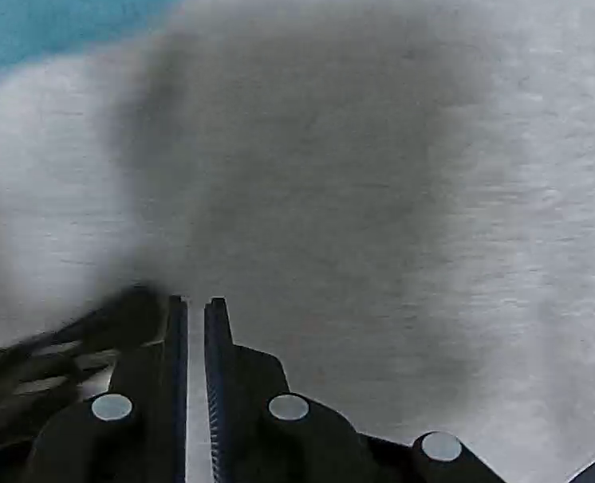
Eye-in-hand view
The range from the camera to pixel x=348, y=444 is 8 centimetres.
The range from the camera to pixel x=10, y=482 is 6 centimetres.
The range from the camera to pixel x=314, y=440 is 8 centimetres.
